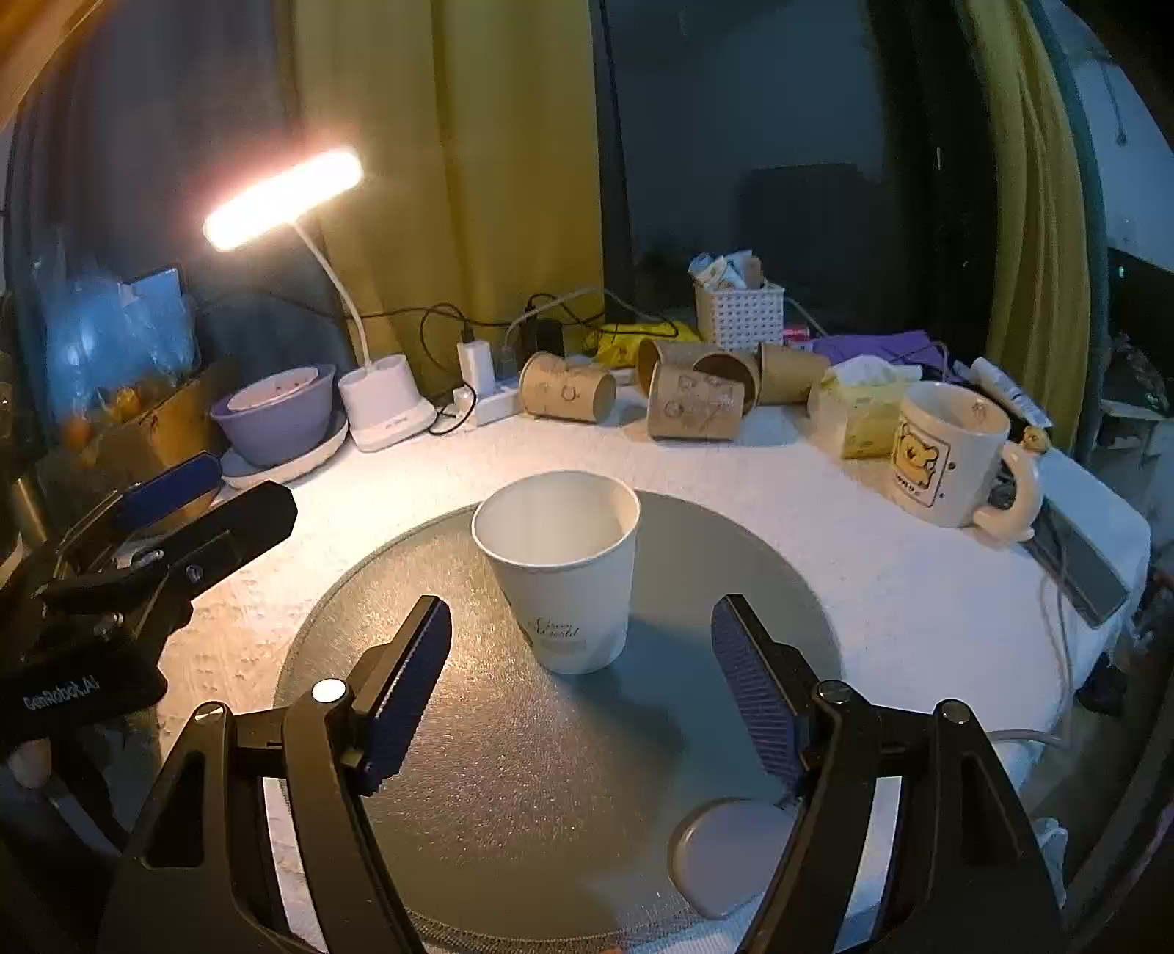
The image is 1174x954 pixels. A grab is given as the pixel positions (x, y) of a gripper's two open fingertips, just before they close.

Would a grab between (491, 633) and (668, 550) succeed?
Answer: Yes

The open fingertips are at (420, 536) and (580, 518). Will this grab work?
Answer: No

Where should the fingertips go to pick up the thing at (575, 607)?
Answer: [[467, 578], [657, 548]]

